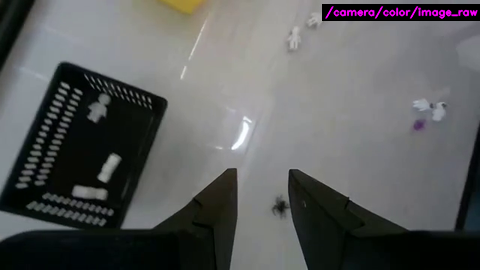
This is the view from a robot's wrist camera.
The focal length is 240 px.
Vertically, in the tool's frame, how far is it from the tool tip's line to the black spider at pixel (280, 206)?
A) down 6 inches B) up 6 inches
A
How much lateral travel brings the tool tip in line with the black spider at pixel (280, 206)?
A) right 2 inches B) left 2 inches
A
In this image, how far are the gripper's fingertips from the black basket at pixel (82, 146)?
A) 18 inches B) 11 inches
B
